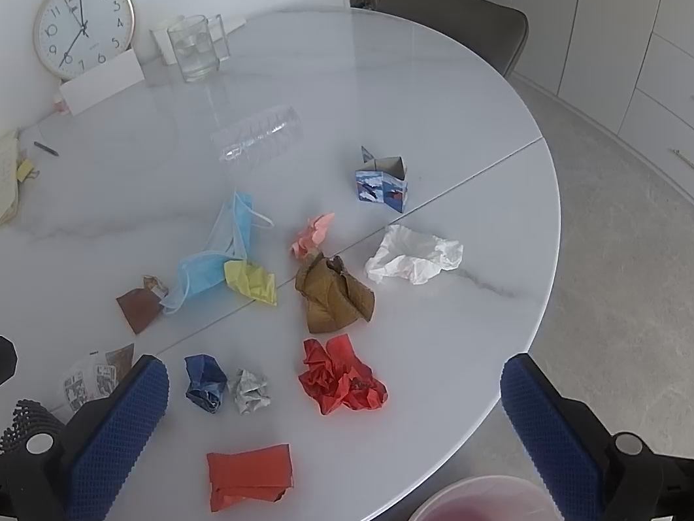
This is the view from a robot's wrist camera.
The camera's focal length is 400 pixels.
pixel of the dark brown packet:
<140, 307>
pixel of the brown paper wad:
<333, 299>
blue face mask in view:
True
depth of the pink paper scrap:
0.44 metres
